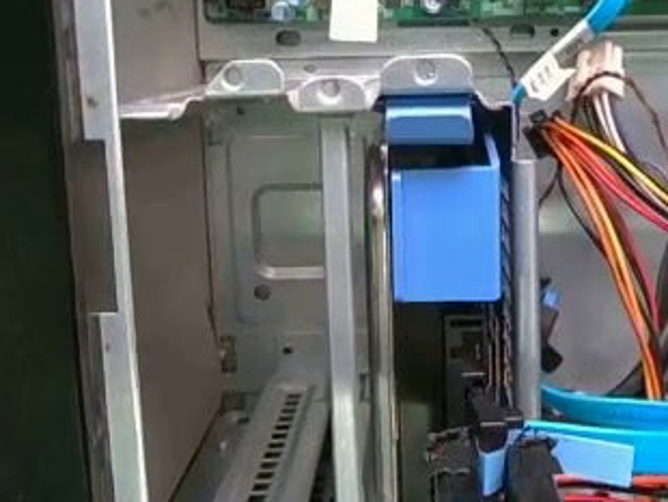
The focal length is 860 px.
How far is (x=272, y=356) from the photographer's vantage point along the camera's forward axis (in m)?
0.345

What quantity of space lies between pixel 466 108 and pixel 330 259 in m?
0.042

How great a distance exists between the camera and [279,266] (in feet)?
1.109

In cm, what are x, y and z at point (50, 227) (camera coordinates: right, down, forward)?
(-5.0, -0.5, 15.8)

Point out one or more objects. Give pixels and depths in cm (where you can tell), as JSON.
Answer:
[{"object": "disk", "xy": [444, 222], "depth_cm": 16.7}, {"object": "flat light-blue cable", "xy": [643, 444]}]

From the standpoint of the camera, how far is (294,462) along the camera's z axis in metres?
0.273

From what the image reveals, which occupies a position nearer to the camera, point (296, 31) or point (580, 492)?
point (580, 492)

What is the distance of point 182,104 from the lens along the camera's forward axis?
169mm

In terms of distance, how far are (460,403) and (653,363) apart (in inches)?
4.14

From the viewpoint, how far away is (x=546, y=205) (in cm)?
32.3

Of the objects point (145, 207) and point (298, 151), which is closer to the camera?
point (145, 207)

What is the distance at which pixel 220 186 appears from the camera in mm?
332

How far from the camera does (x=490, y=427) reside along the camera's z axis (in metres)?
0.166

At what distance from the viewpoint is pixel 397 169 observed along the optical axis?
16.6 cm

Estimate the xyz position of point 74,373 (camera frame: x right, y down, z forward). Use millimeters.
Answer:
(-47, 22, 164)

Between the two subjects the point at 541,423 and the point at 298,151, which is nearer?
the point at 541,423

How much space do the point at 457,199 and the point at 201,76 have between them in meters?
0.173

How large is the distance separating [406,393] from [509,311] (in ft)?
0.090
